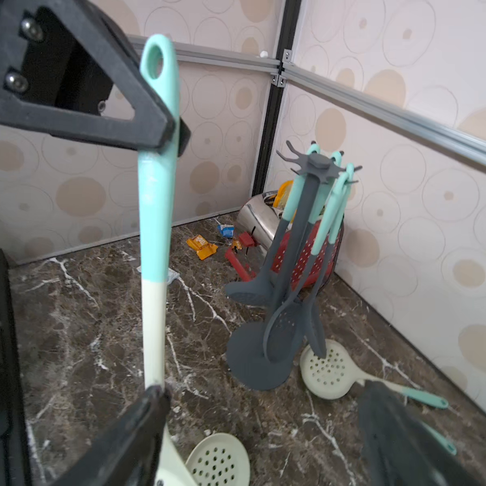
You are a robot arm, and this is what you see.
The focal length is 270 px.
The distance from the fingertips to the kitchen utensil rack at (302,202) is 27.0 centimeters.
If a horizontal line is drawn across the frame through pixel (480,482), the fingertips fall above it.
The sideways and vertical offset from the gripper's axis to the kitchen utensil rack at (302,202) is 4.4 centimeters to the right and 2.4 centimeters down.
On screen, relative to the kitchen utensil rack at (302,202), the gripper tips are lower.
